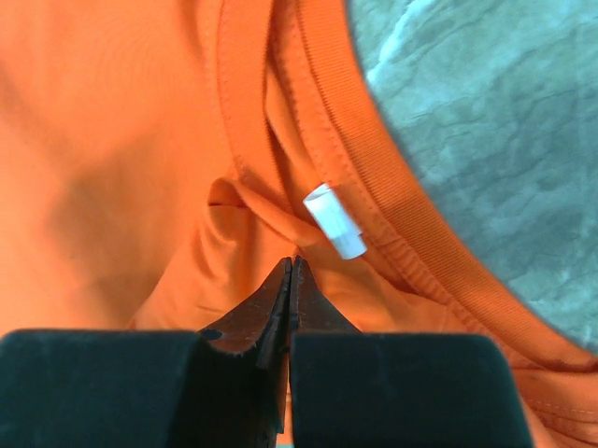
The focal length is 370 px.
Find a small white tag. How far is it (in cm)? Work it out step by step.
Pixel: (322, 203)
Edges: (314, 191), (359, 255)
Size in the image = sqrt((359 - 314)**2 + (255 - 191)**2) = 78 px
Physical size ~ 2.8 cm
Distance from the camera = focal length * physical size / size in the image = 370 * 2.8 / 78 = 13.3 cm
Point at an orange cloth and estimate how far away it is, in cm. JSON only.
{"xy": [171, 128], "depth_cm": 15.9}
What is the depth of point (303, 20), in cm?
12.1
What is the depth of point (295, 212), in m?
0.15
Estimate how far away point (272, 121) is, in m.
0.13
